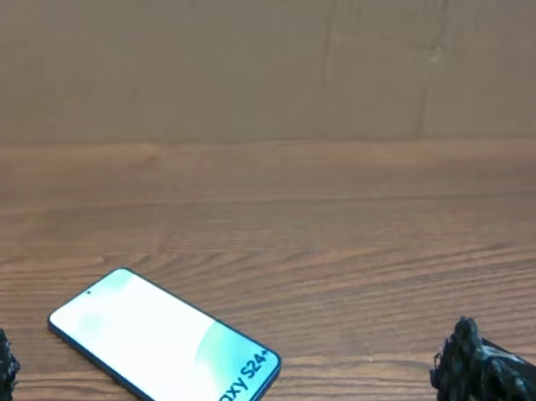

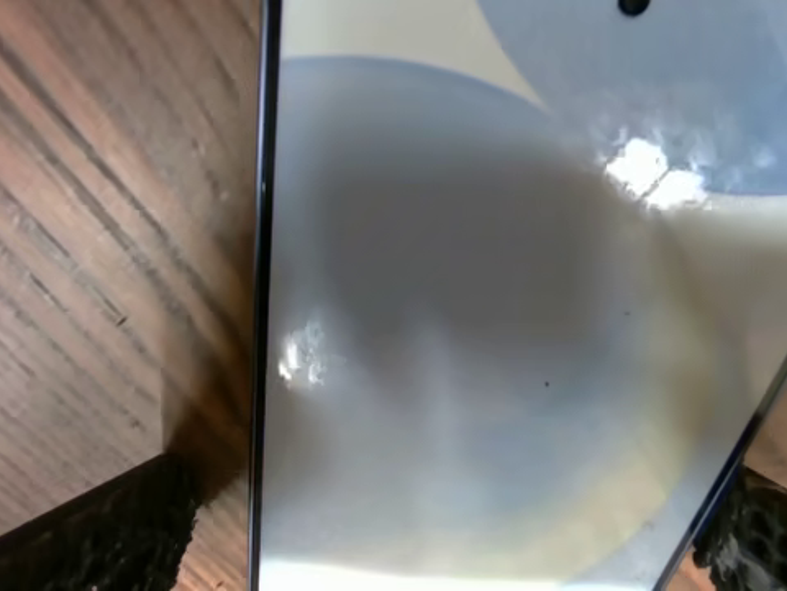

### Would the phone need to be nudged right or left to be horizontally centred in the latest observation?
left

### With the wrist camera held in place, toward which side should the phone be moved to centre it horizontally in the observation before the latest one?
right

